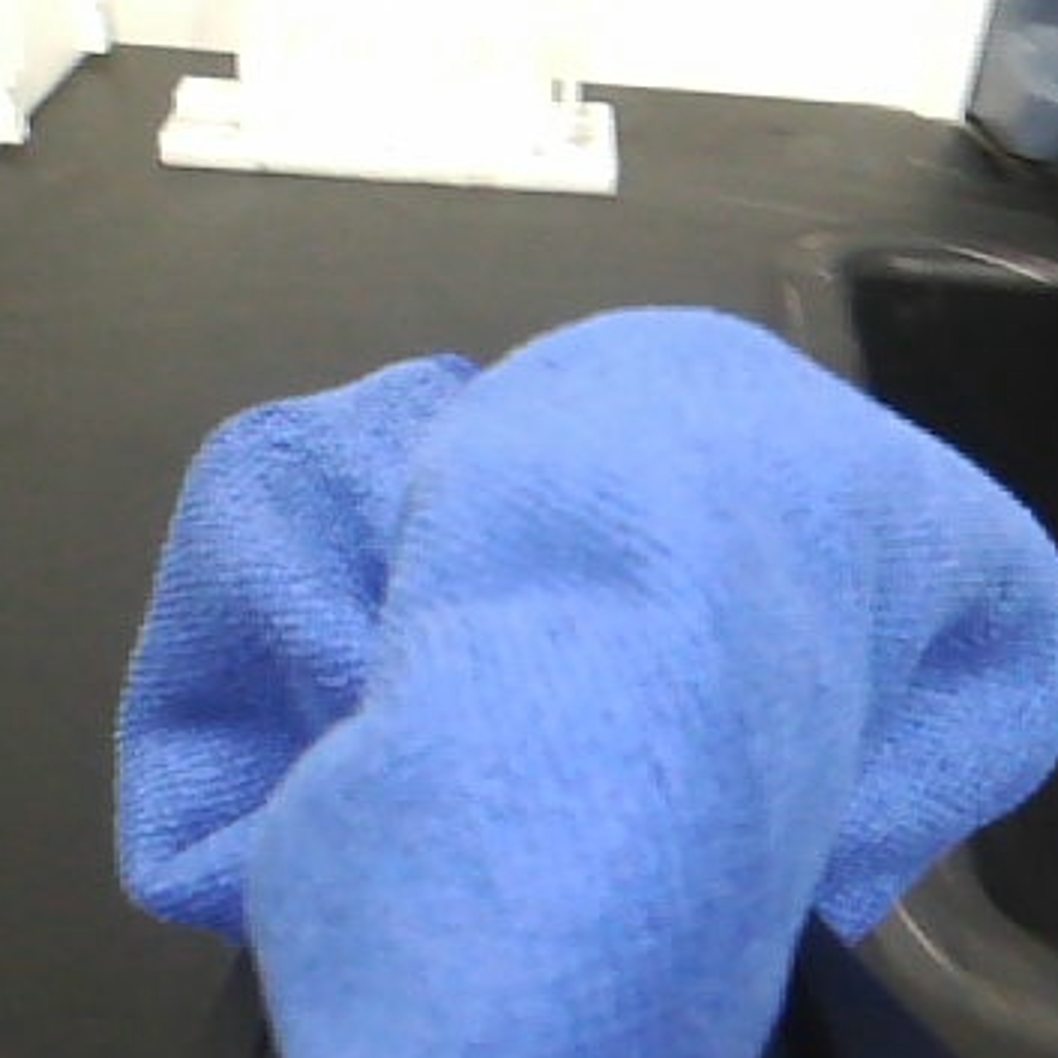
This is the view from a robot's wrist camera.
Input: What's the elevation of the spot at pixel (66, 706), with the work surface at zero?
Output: ~0.0 centimeters
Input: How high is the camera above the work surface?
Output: ~27.3 centimeters
